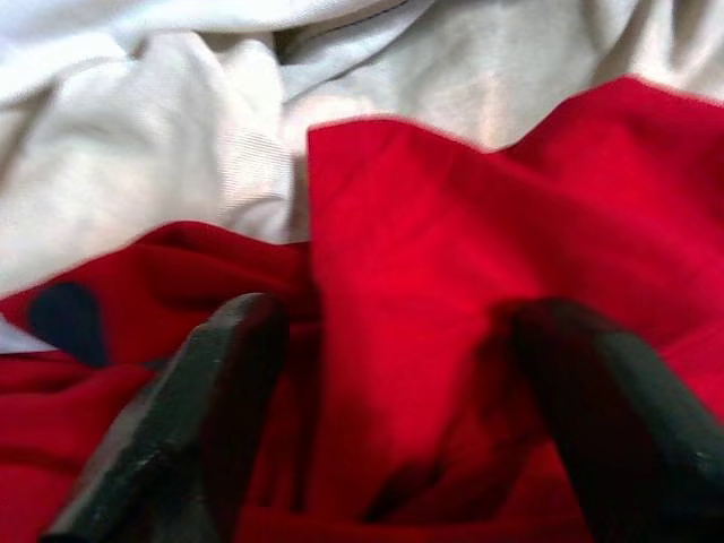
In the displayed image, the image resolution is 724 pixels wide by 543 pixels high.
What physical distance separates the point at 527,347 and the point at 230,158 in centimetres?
9.4

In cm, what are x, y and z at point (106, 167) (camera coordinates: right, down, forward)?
(-8.2, -3.3, 14.3)

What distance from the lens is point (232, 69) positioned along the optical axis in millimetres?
139

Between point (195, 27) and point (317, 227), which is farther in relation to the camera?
point (195, 27)

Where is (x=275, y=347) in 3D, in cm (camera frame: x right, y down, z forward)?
(-1.8, 1.5, 9.0)

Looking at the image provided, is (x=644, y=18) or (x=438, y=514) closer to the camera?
(x=438, y=514)

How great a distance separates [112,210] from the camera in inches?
5.46

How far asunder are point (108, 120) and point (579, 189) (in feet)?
0.457

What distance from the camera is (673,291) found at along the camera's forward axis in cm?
9.3

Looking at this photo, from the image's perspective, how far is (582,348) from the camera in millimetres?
76

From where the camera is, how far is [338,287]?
0.096 m

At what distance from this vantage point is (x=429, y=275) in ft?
0.339

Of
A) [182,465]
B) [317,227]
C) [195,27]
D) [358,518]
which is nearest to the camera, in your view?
[182,465]

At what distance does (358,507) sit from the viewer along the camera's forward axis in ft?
0.273

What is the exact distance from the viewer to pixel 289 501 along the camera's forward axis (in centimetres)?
8.7

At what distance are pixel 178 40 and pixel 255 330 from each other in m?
0.107

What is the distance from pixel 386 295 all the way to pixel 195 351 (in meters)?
0.042

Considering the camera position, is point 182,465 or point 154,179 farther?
point 154,179

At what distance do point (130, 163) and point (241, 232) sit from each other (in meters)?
0.050

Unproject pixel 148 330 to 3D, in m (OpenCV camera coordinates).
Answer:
(-0.051, 0.014, 0.107)

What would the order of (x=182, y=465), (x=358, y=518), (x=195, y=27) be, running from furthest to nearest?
(x=195, y=27) > (x=358, y=518) > (x=182, y=465)

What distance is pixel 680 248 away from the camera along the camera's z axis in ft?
0.309

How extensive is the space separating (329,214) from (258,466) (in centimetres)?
5.5
